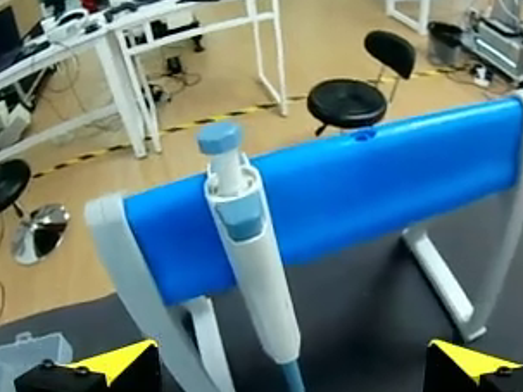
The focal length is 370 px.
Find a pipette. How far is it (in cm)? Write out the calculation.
Location: (254, 256)
Endpoints: (232, 267), (280, 255)
Size in the image = sqrt((280 - 232)^2 + (267 - 255)^2) = 49 px
True size: about 2.3 cm
Depth = focal length * true size / size in the image = 370 * 2.3 / 49 = 17.4 cm
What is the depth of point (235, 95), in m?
2.138
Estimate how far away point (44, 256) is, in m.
1.412
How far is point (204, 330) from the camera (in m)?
0.388
